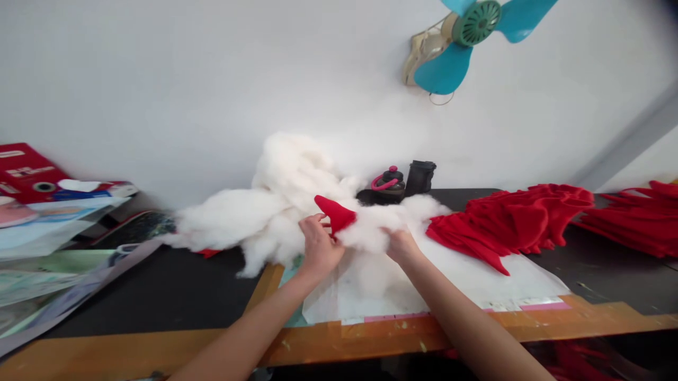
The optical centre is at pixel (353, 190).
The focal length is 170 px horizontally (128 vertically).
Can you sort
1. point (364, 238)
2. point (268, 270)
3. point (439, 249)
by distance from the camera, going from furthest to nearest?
point (439, 249) → point (268, 270) → point (364, 238)

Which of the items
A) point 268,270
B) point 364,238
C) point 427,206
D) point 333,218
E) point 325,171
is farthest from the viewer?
point 325,171

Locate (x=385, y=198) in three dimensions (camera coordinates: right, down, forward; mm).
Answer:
(137, 44, 724)

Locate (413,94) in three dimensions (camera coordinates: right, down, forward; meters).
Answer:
(0.185, -0.392, 0.514)

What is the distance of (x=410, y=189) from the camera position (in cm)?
66.3

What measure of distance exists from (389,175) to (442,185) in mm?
260

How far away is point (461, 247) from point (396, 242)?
8.63 inches

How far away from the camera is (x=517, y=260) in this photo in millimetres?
402

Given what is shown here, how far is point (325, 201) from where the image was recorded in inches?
12.54

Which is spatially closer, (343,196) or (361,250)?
(361,250)

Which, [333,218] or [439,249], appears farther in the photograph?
[439,249]

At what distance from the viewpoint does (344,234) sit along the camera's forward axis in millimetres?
290

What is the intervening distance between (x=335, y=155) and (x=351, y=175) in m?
0.121

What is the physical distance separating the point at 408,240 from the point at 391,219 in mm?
56

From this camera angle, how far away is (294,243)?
37.5 centimetres

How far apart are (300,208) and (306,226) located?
5.04 inches

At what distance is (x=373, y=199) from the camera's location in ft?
2.357

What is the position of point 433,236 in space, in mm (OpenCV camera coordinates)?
(210, 158, 439)

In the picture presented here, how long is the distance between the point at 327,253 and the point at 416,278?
159mm

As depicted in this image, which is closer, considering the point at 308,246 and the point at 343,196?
the point at 308,246

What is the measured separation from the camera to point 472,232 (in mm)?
419

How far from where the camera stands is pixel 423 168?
0.580m

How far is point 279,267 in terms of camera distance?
36.4cm
